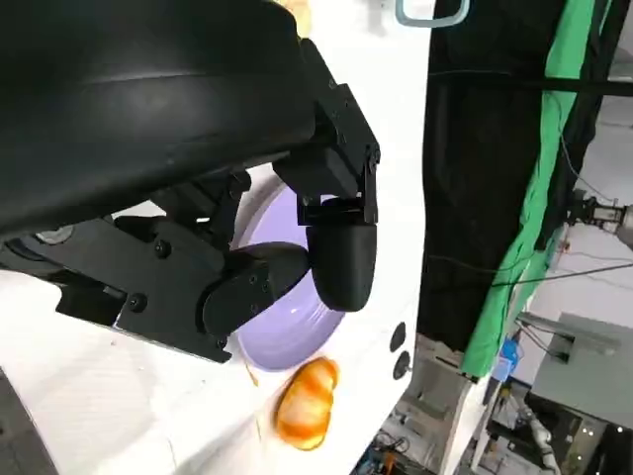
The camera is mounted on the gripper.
Work out how far point 360,447 is from the camera's viewpoint. Round it. 0.67 m
Work out how far point 448,310 is from the camera's viewpoint. Round it. 1.01 m
Work out how far point 386,390 is from the camera's viewpoint. Round it. 0.70 m
Work out how far point 565,20 is from the camera's viewpoint. Round it. 0.69 m
Work out how far point 207,446 is from the camera's viewpoint. Round it. 0.35 m
